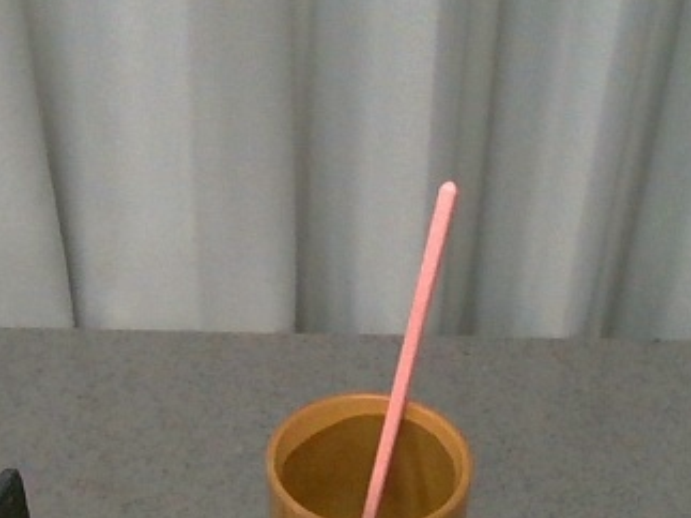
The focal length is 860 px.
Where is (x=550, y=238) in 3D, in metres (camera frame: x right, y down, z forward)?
(0.151, -0.014, 0.643)

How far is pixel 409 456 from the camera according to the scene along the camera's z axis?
36.8 cm

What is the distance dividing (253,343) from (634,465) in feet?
0.907

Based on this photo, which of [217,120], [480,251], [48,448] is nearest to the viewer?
[48,448]

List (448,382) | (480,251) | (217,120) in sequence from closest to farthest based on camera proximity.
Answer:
(217,120) < (448,382) < (480,251)

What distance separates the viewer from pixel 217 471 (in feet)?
1.681

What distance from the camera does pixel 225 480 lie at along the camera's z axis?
19.91 inches

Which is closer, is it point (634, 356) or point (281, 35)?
point (281, 35)

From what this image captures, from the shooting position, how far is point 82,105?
58.8 centimetres

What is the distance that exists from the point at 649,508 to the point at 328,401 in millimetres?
245

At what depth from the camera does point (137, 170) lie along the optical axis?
1.959 feet

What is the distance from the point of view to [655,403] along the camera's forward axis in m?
0.591

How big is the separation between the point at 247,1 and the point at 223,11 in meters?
0.016

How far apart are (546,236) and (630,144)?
8.8 cm

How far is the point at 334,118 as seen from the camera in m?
0.612

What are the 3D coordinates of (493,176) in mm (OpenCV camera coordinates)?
(110, -61, 653)

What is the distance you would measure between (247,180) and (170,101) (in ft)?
0.247

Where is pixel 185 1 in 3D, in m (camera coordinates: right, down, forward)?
(-0.099, -0.158, 0.524)

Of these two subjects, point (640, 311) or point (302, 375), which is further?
point (640, 311)

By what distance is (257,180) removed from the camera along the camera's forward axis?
23.51 inches

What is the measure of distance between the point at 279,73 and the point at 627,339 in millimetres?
331

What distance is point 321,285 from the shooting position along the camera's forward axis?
672 millimetres
